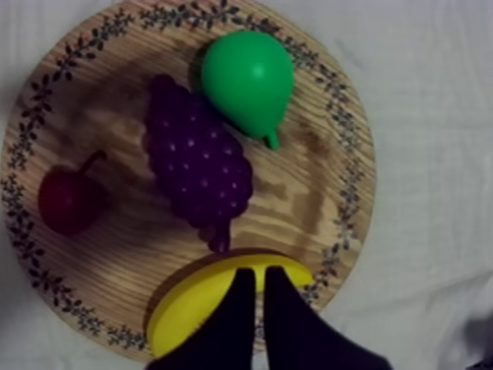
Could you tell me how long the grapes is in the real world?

4.4 in.

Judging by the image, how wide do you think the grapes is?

Maybe 2.6 in.

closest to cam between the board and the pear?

The pear sits closer.

